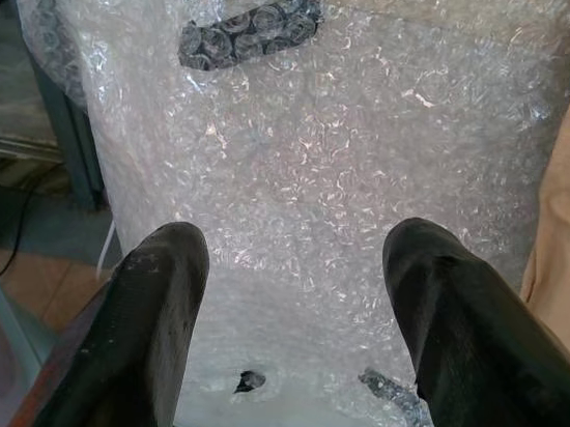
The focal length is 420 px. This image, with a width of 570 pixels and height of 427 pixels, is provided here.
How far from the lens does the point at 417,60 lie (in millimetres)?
151

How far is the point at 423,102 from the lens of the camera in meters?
0.16

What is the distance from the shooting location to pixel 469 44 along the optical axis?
14.5cm

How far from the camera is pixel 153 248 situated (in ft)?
0.28

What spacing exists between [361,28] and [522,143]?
0.07m

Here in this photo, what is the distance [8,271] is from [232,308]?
0.84 m

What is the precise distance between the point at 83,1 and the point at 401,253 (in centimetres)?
15.9

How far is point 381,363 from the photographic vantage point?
255 millimetres

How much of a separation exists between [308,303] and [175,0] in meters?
0.17

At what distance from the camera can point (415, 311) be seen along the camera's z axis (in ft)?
0.28

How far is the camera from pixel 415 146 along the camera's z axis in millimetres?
171

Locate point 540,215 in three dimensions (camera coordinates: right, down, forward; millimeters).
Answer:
(98, 1, 163)

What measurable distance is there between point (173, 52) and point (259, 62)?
35 mm

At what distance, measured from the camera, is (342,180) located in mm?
186

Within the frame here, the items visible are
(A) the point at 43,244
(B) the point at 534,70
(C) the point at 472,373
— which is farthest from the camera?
(A) the point at 43,244

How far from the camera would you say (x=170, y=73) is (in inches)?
6.69

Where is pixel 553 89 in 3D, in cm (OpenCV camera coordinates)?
(9.3, -4.3, 14.8)

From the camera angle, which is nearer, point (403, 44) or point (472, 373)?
point (472, 373)

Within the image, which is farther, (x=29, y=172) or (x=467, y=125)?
(x=29, y=172)

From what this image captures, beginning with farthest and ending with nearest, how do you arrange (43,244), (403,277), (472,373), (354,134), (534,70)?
(43,244) > (354,134) > (534,70) > (403,277) > (472,373)

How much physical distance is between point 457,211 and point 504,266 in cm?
3.7

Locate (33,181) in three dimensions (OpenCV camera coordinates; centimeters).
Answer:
(-63.4, -8.0, 103.2)

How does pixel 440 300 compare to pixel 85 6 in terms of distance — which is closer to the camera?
pixel 440 300
